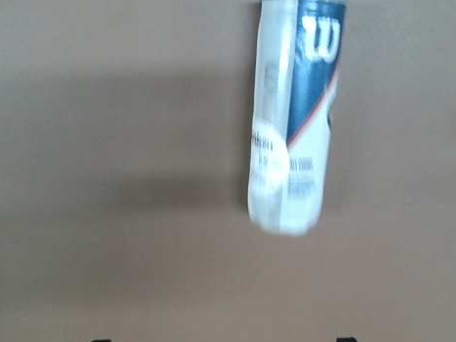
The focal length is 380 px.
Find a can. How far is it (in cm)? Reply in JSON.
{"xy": [301, 23], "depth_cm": 29.5}
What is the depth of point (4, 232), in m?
0.444
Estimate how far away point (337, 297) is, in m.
0.471
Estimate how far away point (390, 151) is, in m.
0.402
